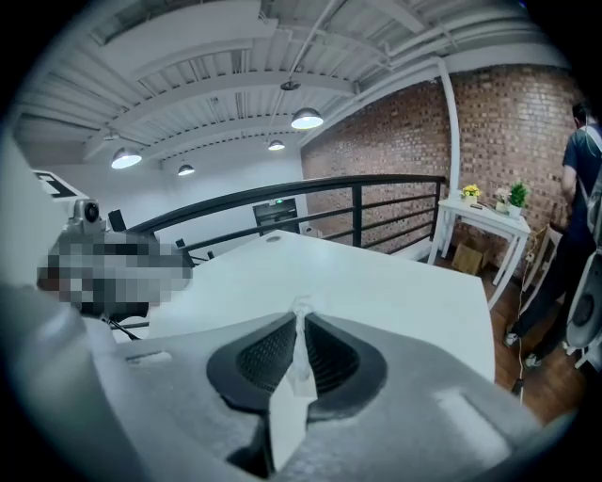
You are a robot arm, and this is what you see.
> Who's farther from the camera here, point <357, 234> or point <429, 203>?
Checking point <357, 234> against point <429, 203>, the farther from the camera turns out to be point <429, 203>.
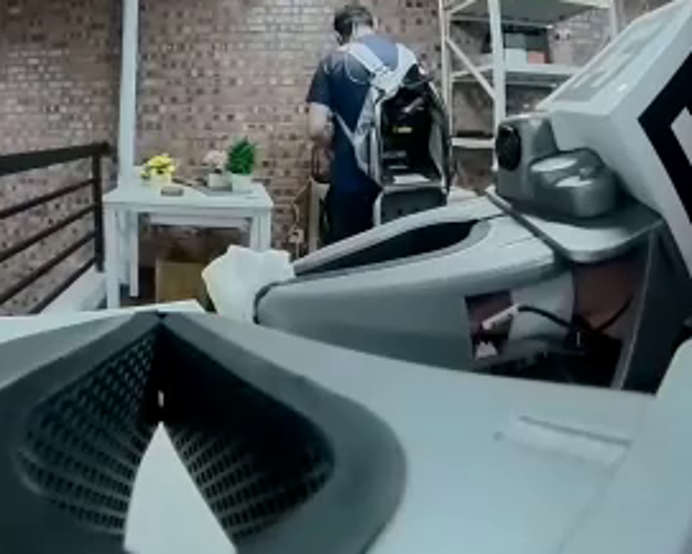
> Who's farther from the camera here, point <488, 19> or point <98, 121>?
Checking point <488, 19> against point <98, 121>, the farther from the camera turns out to be point <488, 19>.
